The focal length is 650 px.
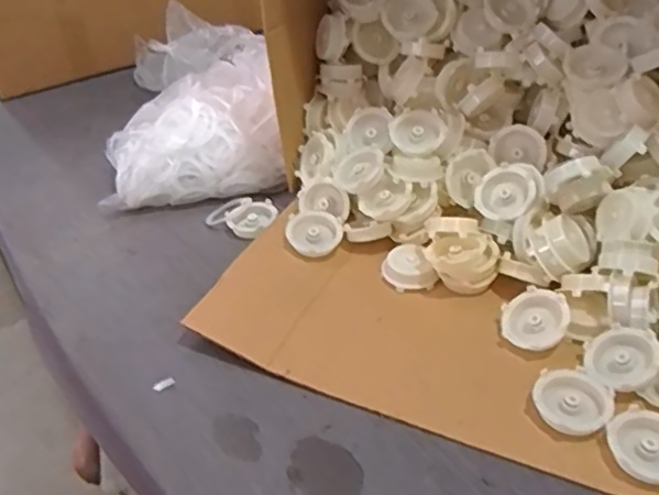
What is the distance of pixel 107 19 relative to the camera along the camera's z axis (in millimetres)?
1155

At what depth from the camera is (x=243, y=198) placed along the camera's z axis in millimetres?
783

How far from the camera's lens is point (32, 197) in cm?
87.1

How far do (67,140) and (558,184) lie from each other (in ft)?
2.528

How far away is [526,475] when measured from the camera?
1.593 ft

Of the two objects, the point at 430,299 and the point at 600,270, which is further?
the point at 430,299

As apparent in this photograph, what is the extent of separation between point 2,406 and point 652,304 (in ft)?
4.781

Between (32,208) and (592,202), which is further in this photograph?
(32,208)

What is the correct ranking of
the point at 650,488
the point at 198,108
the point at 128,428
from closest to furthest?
the point at 650,488
the point at 128,428
the point at 198,108

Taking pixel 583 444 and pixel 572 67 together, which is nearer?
pixel 583 444

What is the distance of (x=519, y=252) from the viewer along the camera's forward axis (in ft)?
2.003

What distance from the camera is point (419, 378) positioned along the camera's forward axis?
1.861 ft

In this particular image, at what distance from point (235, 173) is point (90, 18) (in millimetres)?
566

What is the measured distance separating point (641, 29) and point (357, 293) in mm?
390

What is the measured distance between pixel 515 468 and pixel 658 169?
0.320 m

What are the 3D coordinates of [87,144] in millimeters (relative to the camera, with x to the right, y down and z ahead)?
(-379, -161, 1005)

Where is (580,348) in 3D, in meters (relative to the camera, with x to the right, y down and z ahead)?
(0.218, 0.087, 0.575)

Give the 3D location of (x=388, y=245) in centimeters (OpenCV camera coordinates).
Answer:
(6.3, -0.2, 69.3)

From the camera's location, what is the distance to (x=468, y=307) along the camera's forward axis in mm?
632

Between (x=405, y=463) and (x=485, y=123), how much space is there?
0.396 metres

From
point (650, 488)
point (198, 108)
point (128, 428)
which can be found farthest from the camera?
point (198, 108)

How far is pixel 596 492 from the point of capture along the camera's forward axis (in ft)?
1.551

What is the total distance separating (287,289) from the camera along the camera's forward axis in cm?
64.9
